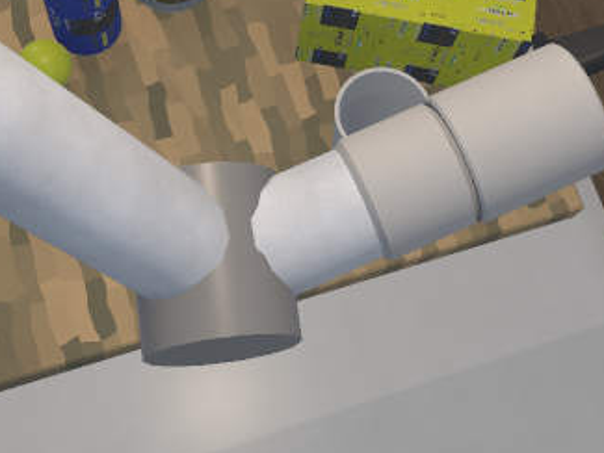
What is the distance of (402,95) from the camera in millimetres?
754

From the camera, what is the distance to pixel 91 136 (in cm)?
39.7

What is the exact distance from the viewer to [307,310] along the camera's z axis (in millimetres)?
1431

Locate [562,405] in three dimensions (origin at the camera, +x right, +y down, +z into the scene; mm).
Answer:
(334, 229, 1425)

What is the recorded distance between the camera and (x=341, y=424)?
1.395m

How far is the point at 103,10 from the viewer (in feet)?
2.538

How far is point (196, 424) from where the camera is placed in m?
1.381

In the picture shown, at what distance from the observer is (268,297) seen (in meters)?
0.455

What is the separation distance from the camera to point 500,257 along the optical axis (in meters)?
1.472

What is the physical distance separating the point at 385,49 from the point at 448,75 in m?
0.059

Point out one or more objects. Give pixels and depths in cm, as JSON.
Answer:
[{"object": "ball", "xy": [49, 58], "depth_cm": 79.0}]

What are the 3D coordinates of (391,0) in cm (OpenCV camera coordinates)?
(6.3, -15.8, 76.0)
